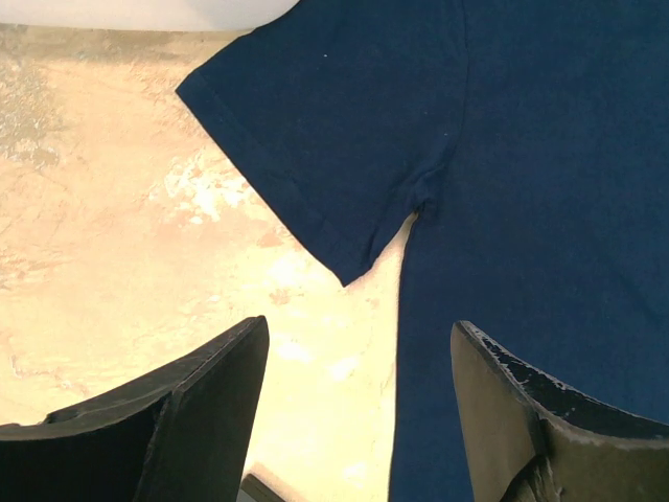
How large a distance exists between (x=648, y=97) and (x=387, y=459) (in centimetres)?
29.2

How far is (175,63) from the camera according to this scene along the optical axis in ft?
1.033

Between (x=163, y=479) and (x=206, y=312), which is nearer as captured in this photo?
(x=163, y=479)

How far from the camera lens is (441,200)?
0.287 metres

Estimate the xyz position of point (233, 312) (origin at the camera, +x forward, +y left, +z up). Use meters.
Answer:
(0.305, 0.066, -0.040)

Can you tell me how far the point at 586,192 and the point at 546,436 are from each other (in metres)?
0.260

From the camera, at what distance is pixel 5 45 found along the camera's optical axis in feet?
1.078

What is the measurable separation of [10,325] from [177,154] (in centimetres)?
16.0

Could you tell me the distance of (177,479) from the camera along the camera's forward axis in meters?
0.084

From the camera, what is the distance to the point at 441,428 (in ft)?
0.935

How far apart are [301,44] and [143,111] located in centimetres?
11.5

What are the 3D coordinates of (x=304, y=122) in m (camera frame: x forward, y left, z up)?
(0.301, 0.019, 0.084)

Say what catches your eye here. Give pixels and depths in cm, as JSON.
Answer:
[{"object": "sleeve", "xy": [330, 136], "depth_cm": 29.9}]

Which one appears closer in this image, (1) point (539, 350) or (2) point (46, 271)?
(1) point (539, 350)

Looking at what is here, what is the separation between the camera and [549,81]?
0.923 feet

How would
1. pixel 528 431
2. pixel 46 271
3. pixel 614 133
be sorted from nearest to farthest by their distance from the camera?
1. pixel 528 431
2. pixel 614 133
3. pixel 46 271

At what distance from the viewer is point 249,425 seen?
5.14 inches

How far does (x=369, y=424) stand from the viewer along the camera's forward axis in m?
0.293
